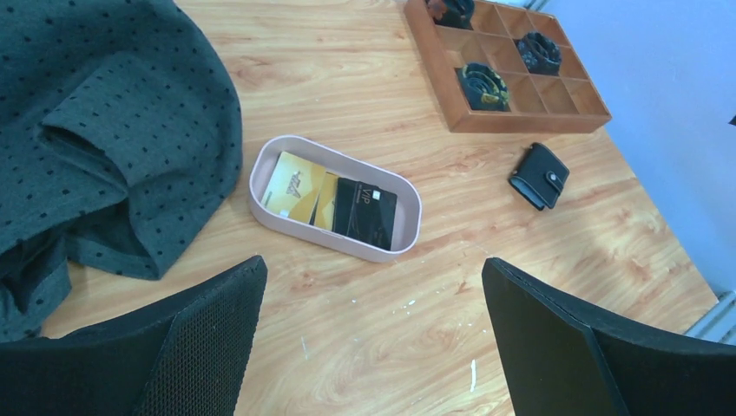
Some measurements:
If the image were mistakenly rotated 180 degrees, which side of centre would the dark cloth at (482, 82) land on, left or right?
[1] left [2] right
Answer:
1
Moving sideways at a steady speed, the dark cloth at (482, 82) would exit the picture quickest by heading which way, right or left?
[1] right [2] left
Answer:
1
